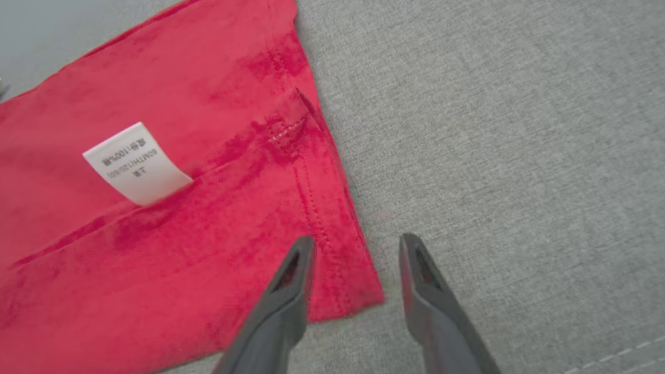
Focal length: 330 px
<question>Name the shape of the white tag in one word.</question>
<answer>Rectangular</answer>
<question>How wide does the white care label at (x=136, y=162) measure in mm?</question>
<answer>Around 32 millimetres, I'd say.</answer>
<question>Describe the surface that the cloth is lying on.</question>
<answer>Grey woven fabric</answer>
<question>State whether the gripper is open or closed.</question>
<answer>The gripper is open</answer>
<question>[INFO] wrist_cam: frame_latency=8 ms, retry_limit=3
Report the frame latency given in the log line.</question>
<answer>The frame latency is 8 ms.</answer>
